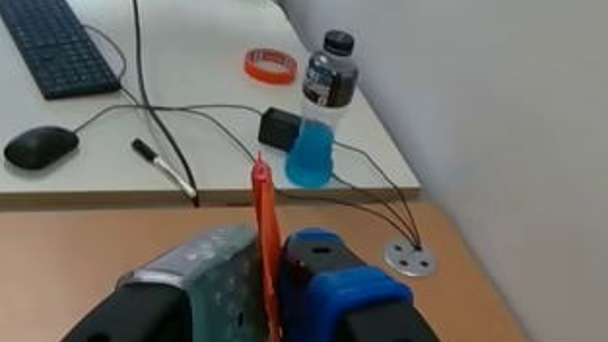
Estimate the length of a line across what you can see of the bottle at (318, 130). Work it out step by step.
Physical size ~ 22.5 cm
Edge pixels: (306, 188), (341, 32)
Apparent size = sqrt((341 - 306)**2 + (188 - 32)**2) = 160 px
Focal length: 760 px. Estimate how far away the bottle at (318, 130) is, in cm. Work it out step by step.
Depth = focal length * physical size / apparent size = 760 * 22.5 / 160 = 106.9 cm
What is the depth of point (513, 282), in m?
0.99
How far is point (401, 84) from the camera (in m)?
1.24
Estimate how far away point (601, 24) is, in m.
0.83
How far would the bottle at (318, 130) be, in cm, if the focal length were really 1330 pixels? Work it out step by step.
Depth = focal length * physical size / apparent size = 1330 * 22.5 / 160 = 187.0 cm
